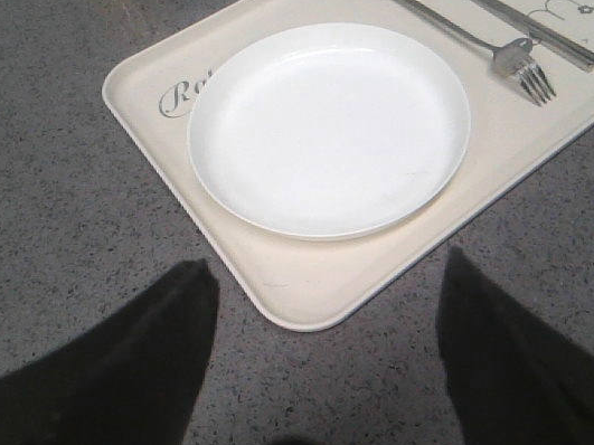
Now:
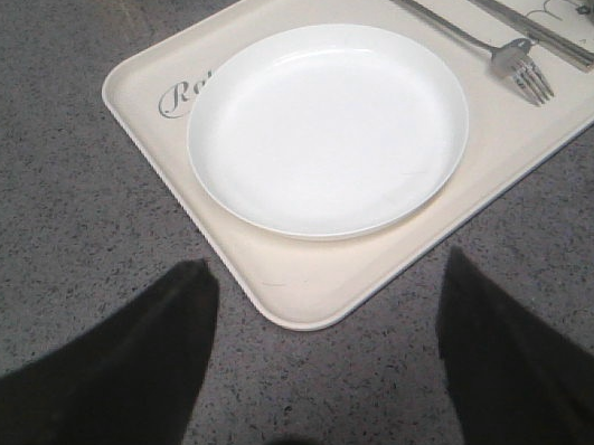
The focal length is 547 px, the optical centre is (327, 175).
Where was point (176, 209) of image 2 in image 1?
[176, 209]
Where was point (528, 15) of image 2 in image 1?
[530, 14]
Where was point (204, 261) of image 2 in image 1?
[204, 261]
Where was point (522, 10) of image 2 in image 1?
[524, 10]
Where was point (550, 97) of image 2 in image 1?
[552, 97]
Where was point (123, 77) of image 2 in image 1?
[123, 76]
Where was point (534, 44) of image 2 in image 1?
[535, 43]
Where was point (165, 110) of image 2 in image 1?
[165, 109]
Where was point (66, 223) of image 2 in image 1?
[66, 223]
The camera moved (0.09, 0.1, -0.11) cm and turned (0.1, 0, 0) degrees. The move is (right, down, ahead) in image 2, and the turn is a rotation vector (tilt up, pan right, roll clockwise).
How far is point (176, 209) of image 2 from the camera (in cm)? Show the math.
Match in image 1: (176, 209)
Lens distortion: small
Corrected for the turn = (176, 209) rotated by (-0.1, 0, 0) degrees = (176, 210)
Shift in y = 210 - 209 = 1 px, too small to triangulate
Depth by eye: about 35.3 cm
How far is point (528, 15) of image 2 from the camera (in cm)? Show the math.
Match in image 1: (530, 14)
Lens distortion: small
Corrected for the turn = (530, 14) rotated by (-0.1, 0, 0) degrees = (530, 15)
Shift in x = 530 - 528 = 2 px, too small to triangulate
Depth by eye: about 43.5 cm
